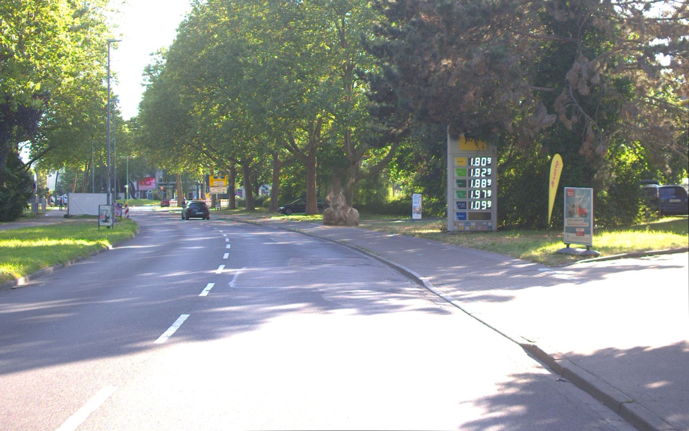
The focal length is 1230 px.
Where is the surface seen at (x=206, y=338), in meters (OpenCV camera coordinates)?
(-1.45, 1.36, 13.21)

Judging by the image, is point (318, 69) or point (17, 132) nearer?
point (17, 132)

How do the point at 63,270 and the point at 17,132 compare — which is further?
the point at 17,132

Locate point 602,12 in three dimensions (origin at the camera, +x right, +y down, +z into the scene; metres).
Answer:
(7.62, -5.78, 35.98)

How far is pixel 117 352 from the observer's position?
1207 centimetres

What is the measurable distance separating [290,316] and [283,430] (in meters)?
7.56

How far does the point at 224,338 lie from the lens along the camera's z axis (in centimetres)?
1327

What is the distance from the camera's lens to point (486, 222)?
4414 centimetres

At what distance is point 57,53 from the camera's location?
4603 centimetres

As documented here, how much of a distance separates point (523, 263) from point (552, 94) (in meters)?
14.1

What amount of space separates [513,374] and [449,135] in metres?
36.2

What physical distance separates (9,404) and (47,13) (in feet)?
124

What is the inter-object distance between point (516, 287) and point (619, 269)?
424 cm

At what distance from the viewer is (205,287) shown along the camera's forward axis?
2019 centimetres

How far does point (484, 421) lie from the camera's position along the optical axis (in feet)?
27.9

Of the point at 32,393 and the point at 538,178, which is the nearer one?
the point at 32,393

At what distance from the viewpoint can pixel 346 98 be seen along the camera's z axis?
2874 inches

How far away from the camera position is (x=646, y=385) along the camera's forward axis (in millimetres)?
9727

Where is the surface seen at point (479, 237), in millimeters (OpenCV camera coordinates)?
(4325, 813, 38621)

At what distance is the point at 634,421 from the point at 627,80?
30.2 m

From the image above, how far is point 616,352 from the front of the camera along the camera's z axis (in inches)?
460

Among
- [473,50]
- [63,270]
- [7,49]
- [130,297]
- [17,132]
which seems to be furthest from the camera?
[17,132]

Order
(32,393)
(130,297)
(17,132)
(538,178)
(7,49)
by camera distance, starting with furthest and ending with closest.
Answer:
1. (17,132)
2. (7,49)
3. (538,178)
4. (130,297)
5. (32,393)
